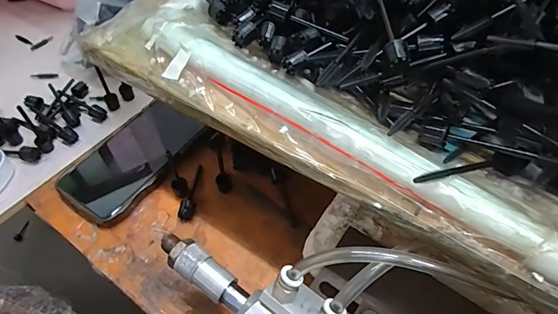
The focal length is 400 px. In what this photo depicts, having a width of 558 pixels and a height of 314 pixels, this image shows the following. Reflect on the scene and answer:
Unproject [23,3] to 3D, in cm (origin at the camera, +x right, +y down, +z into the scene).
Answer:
(-37.3, -22.4, 57.8)

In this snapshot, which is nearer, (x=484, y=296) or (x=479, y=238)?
(x=479, y=238)

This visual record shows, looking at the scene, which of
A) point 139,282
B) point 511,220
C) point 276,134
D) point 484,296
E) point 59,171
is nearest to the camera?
point 511,220

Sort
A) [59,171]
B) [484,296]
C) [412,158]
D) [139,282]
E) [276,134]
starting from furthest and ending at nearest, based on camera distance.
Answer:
[59,171]
[139,282]
[484,296]
[276,134]
[412,158]

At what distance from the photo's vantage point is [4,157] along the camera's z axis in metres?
0.39

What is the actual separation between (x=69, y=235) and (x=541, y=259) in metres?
0.36

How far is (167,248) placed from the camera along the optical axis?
0.935ft

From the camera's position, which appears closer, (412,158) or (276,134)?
(412,158)

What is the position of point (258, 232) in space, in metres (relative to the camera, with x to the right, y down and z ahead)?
(-0.019, 0.070, 0.367)

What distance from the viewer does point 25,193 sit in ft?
1.28

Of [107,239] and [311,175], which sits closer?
[311,175]

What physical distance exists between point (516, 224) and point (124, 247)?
0.31 metres

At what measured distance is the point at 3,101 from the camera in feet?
1.48

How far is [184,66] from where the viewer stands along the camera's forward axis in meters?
0.29

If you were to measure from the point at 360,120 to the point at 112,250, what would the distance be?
25.2 cm

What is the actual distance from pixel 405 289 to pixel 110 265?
247 mm

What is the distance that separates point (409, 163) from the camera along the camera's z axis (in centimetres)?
22.5

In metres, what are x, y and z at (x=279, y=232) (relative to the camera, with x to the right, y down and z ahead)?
(0.001, 0.071, 0.371)

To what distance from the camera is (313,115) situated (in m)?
0.25

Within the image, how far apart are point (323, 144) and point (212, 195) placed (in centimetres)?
17.7

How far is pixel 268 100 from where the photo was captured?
10.40 inches

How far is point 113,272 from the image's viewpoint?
0.34 m

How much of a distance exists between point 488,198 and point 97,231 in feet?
1.06
